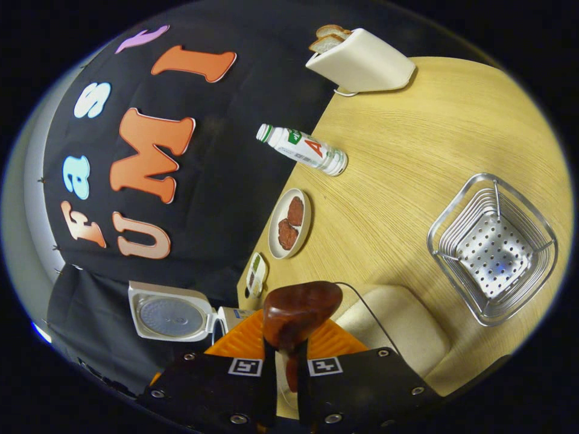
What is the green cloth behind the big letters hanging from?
The cloth is black, not green.
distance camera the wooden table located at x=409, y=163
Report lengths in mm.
Approximately 247 millimetres.
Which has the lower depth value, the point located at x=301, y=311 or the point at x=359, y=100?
The point located at x=301, y=311, it seems.
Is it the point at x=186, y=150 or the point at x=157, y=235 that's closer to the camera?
The point at x=186, y=150 is closest.
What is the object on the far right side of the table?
a metal wire basket
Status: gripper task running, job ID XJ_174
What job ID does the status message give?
The job ID is XJ_174.
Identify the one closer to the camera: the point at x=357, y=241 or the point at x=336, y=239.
Pretty sure it's the point at x=357, y=241.
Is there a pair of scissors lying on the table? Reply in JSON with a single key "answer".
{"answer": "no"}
